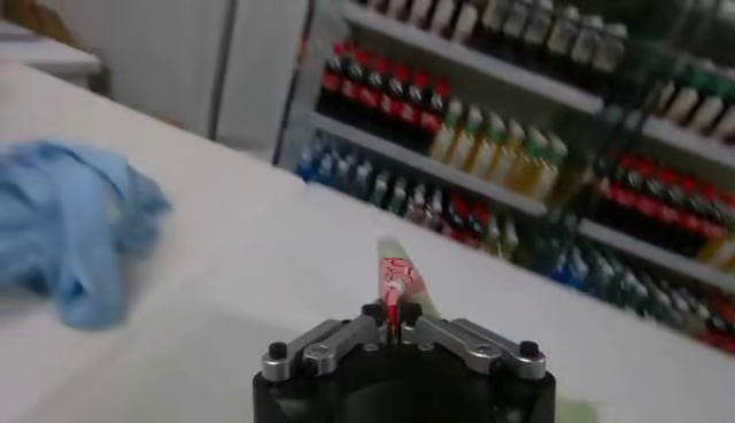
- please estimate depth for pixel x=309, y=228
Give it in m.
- It's about 0.52 m away.
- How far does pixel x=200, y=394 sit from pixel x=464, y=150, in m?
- 1.14 m
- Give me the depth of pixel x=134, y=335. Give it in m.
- Pixel x=134, y=335 sits about 0.30 m away.
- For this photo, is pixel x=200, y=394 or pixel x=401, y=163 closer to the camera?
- Pixel x=200, y=394 sits closer.
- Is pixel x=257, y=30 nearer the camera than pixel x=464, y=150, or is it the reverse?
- Pretty sure it's pixel x=464, y=150.
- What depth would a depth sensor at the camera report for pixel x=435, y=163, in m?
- Approximately 1.27 m.
